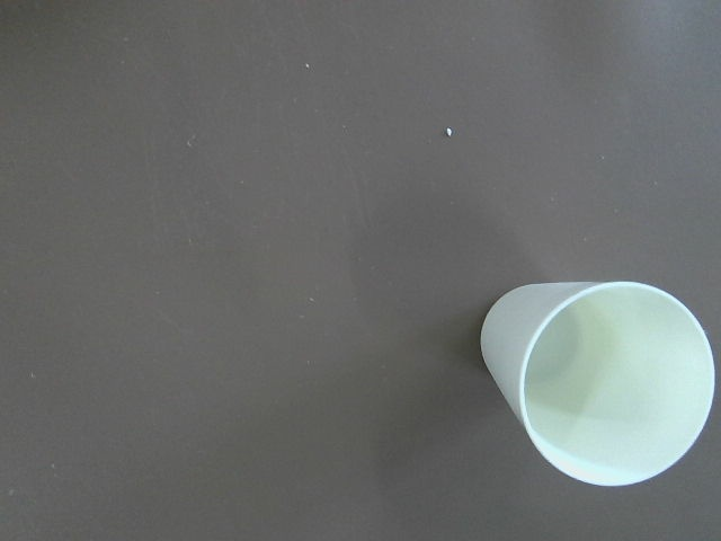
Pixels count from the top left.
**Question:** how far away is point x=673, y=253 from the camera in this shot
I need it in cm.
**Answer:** Around 28.2 cm

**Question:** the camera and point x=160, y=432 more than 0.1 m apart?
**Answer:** Yes

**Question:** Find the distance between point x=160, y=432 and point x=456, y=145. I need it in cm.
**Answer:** Around 21.2 cm

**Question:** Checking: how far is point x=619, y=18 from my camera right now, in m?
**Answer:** Around 0.267 m

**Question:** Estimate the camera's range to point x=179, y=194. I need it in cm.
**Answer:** Around 26.0 cm

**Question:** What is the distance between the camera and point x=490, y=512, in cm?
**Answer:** Around 28.8 cm

